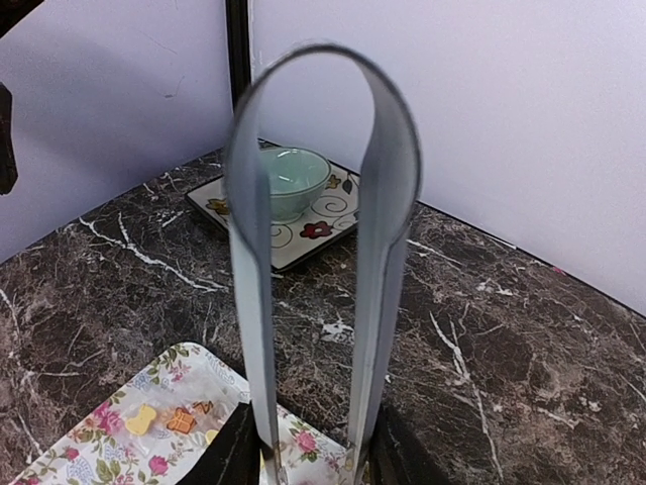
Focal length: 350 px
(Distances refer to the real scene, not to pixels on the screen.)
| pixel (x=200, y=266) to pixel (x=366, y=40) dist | 14.6 inches. |
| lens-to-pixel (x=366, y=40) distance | 16.7 inches. |
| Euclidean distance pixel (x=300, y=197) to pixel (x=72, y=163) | 15.0 inches. |
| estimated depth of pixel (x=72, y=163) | 17.3 inches. |
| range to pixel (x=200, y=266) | 14.3 inches. |
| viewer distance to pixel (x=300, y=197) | 13.8 inches. |
